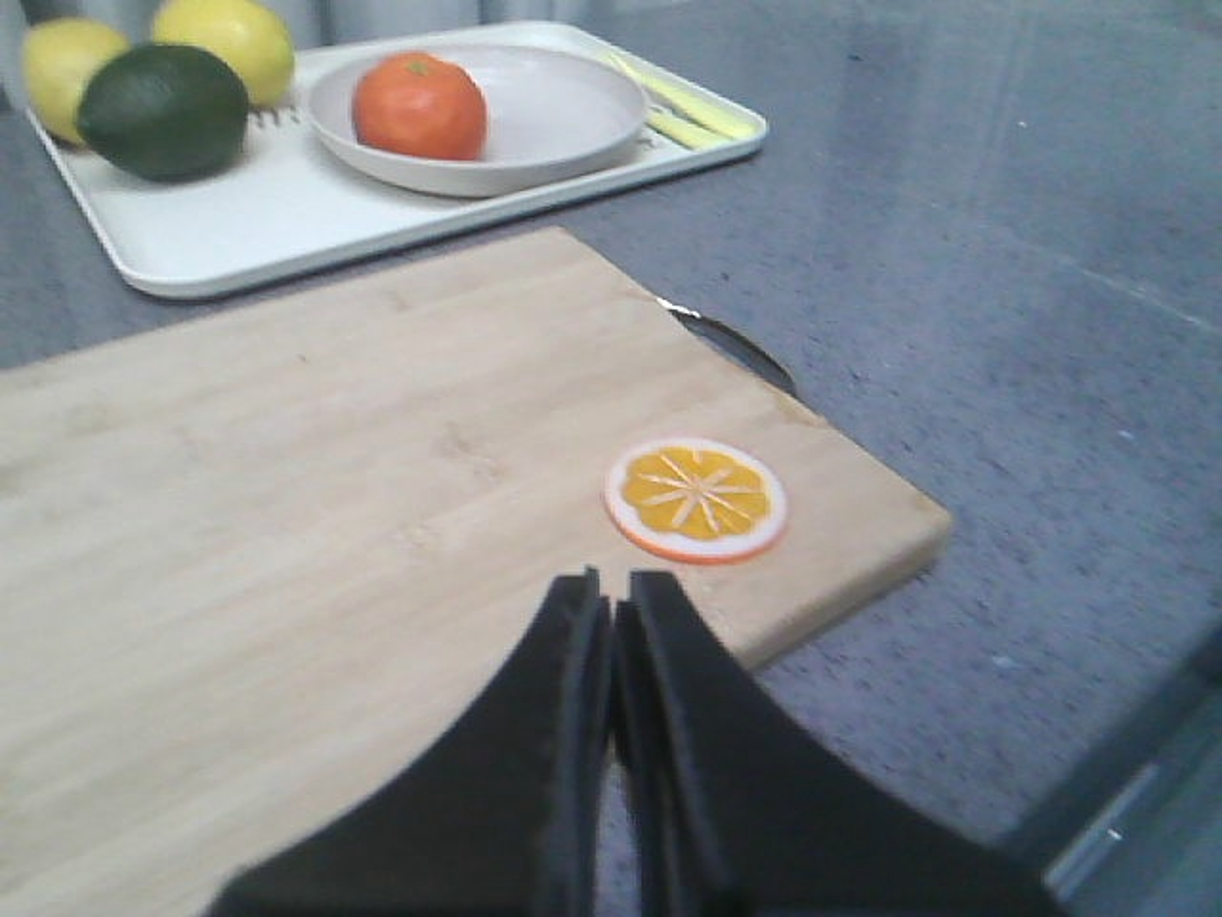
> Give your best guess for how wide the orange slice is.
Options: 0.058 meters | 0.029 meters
0.058 meters
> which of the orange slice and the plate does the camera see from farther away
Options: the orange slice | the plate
the plate
